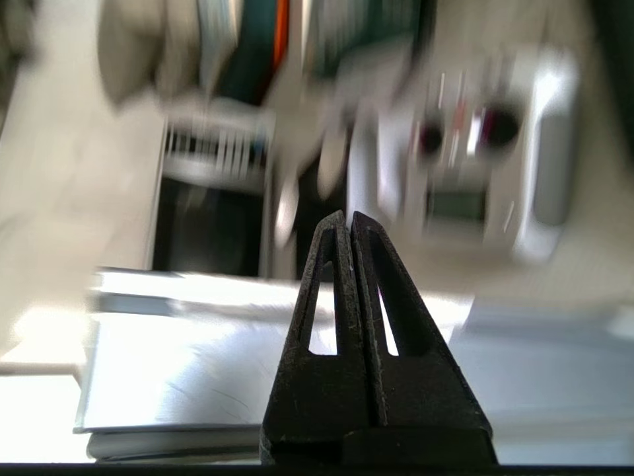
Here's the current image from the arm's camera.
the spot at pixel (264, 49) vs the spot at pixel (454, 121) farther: The spot at pixel (264, 49)
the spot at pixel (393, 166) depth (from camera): 20.2 inches
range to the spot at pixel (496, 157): 13.8 inches
